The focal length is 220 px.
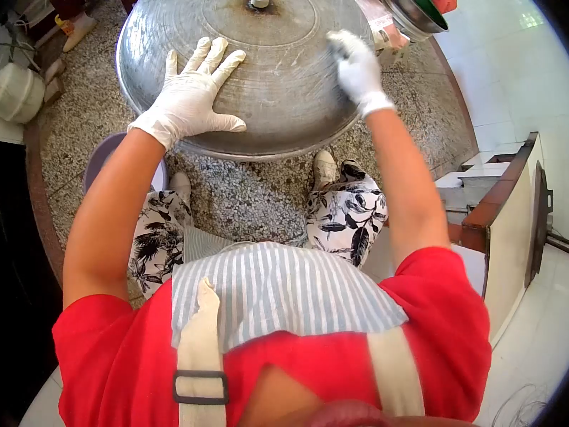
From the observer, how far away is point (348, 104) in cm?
33.0

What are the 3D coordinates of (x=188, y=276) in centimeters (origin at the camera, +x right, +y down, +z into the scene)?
(-10.0, 6.6, 20.8)

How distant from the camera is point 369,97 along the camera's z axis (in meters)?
0.260

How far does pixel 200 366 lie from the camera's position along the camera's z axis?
117mm

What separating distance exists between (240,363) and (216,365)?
0.74 inches

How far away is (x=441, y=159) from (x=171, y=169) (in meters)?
1.528

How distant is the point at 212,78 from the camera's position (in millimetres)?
237

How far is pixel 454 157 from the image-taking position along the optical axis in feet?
3.906

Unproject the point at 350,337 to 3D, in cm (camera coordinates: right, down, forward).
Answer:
(5.1, 9.4, 14.3)

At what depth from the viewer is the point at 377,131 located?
0.907ft

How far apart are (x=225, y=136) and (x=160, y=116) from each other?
12.5 cm

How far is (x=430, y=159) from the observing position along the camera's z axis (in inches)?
43.59

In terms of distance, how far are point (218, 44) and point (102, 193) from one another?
0.252 m

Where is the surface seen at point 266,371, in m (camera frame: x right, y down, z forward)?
(-0.012, 0.115, 0.129)

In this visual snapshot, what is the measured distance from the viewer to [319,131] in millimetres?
340

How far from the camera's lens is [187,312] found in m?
0.164
